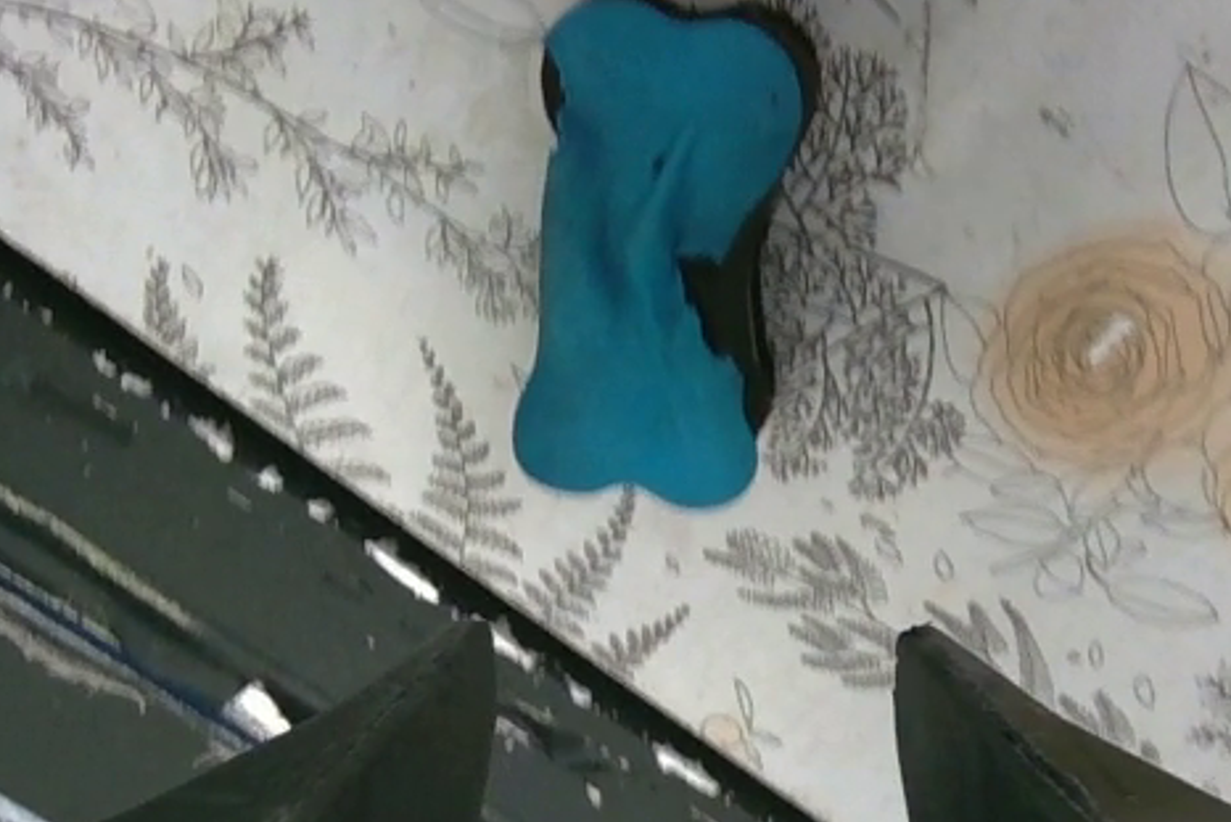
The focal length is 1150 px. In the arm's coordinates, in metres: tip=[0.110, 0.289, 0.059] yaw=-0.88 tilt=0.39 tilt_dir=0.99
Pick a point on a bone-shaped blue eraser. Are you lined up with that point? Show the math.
Bone-shaped blue eraser: at (653, 257)
Where the gripper would land: (720, 510)
Gap right in the picture ≈ -0.010 m
Gap up in the picture ≈ 0.040 m
Picture right, in the arm's axes = (cos(yaw), sin(yaw)) = (cos(-0.88), sin(-0.88)) = (0.637, -0.771)
Picture up, in the arm's axes = (-sin(yaw), cos(yaw)) = (0.771, 0.637)
Move = gap right × picture right + gap up × picture up = -0.010 × (0.637, -0.771) + 0.040 × (0.771, 0.637) = (0.024, 0.033) m
Target = tip + move = (0.110, 0.289) + (0.024, 0.033) = (0.134, 0.322) m
Distance to move = √(0.024² + 0.033²) = 0.041 m
Lined up (within 0.02 m)? 0.041 ≥ 0.02, so no
